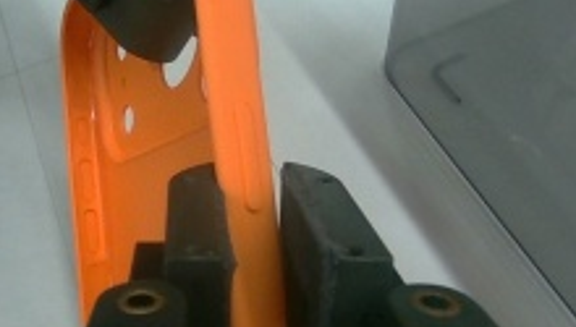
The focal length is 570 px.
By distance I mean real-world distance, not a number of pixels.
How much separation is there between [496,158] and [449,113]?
2.7cm

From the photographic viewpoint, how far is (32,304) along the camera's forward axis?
0.207 metres

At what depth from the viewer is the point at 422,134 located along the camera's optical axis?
25.0 cm

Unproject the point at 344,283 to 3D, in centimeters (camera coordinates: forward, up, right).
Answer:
(7.2, -1.5, 0.7)

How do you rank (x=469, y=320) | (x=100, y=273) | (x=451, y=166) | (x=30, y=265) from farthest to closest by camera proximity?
(x=451, y=166) > (x=30, y=265) > (x=100, y=273) > (x=469, y=320)

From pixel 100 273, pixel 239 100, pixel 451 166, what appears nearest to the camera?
pixel 239 100

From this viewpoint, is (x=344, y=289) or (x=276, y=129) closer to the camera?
(x=344, y=289)

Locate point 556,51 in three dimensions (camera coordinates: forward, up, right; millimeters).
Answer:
(162, 29, 69)

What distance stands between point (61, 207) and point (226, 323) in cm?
18.3

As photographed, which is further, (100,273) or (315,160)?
(315,160)

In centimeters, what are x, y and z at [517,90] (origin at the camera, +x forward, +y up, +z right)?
(18.4, 2.2, 6.8)

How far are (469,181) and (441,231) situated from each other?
0.082ft

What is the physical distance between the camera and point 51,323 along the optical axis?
204mm

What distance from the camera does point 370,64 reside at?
0.271 metres

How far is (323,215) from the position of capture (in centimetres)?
8.3

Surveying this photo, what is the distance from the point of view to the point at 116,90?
0.160m

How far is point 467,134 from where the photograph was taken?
0.223 m

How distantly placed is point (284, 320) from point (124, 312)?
0.033 meters

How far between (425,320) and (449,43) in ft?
0.521

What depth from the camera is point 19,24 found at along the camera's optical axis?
0.290m

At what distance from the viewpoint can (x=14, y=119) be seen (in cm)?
25.7

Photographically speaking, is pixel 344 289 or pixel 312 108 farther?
pixel 312 108
